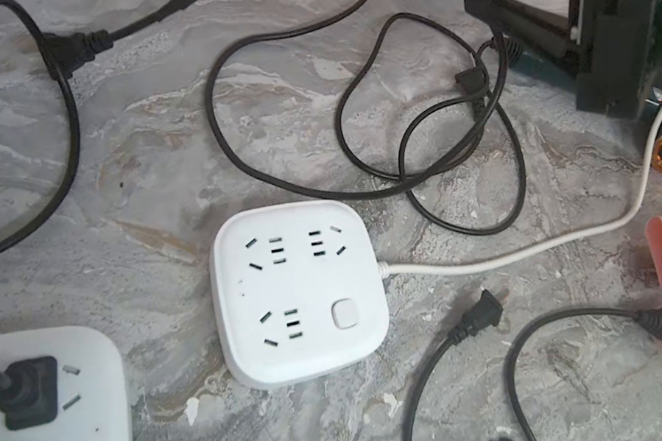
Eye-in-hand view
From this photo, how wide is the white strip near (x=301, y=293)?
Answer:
10 centimeters
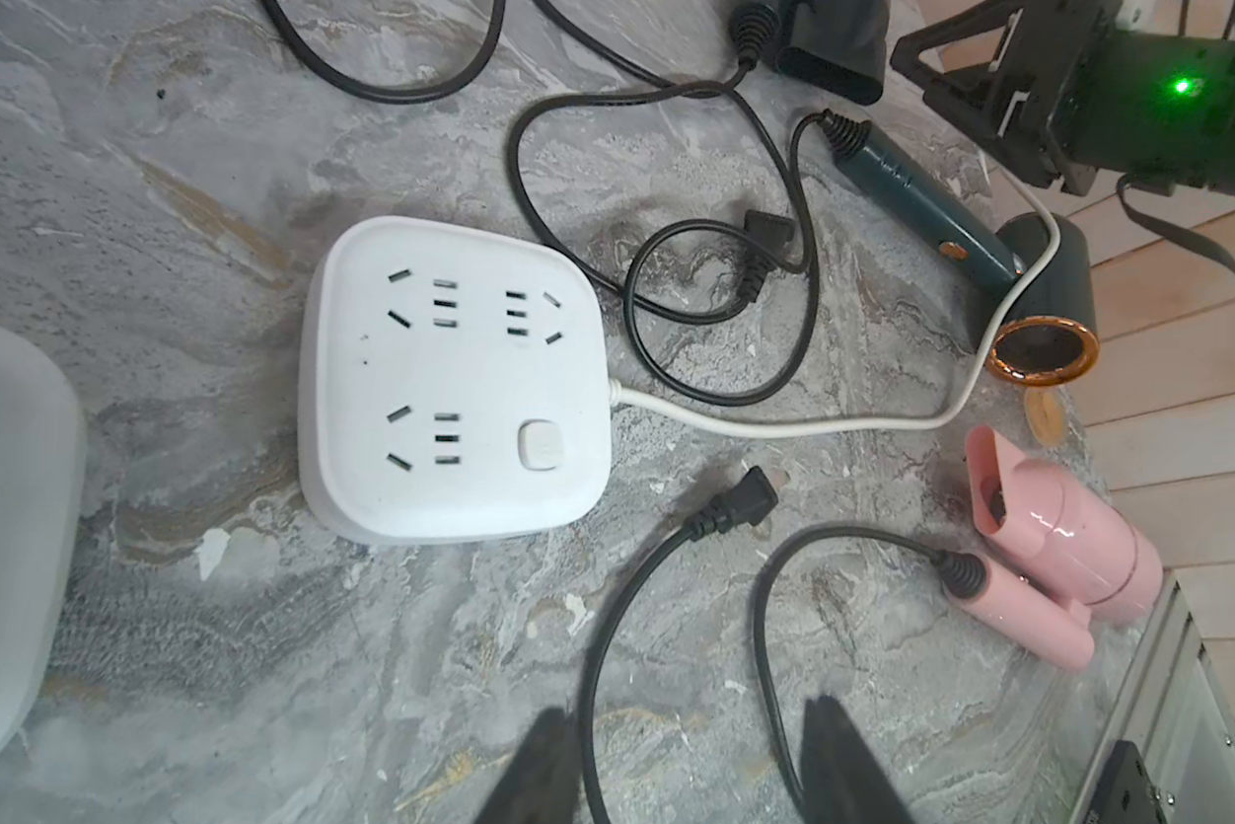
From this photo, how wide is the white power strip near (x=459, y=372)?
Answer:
10 centimeters
